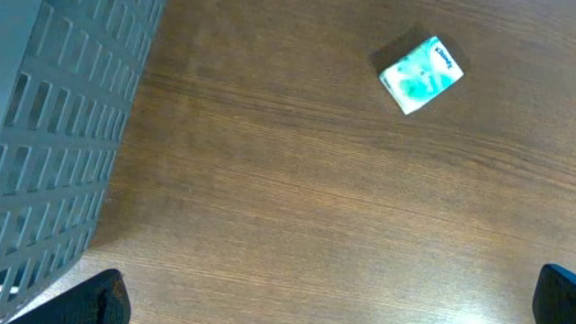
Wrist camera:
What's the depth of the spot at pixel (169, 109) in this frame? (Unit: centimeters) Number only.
45.5
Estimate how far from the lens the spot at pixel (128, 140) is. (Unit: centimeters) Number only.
45.4
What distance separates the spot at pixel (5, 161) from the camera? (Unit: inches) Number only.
9.2
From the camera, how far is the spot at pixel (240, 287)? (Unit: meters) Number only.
0.451
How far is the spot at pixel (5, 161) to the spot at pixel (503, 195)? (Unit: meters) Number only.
0.458
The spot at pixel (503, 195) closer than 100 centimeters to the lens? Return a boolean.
True
